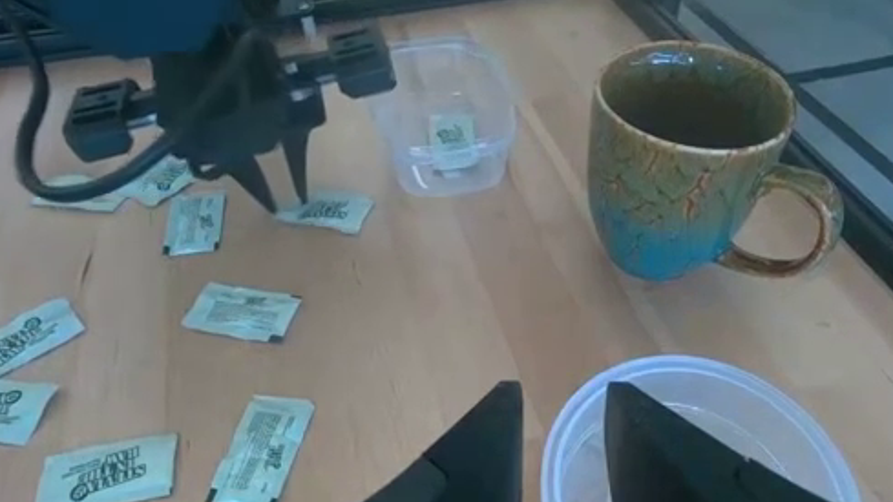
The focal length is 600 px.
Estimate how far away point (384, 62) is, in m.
0.336
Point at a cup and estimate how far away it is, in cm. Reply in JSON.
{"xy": [693, 119], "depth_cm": 34.3}
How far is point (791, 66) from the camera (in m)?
2.236
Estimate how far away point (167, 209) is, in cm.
41.2
